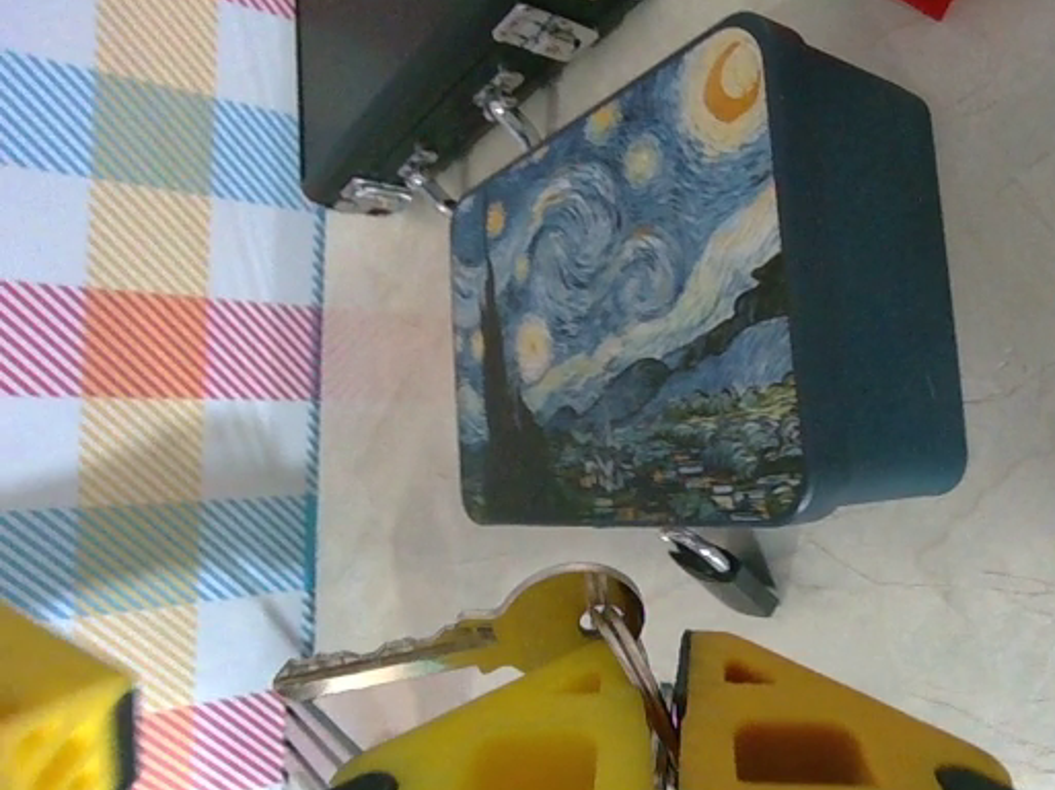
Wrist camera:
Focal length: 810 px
Looking at the blue box located at (679, 276) and the padlock located at (722, 572), what sits nearer the lens is the blue box.
The span of the blue box located at (679, 276) from edge to edge is 12.7 centimetres.
The padlock located at (722, 572) and the blue box located at (679, 276) sit about 10.7 centimetres from each other.
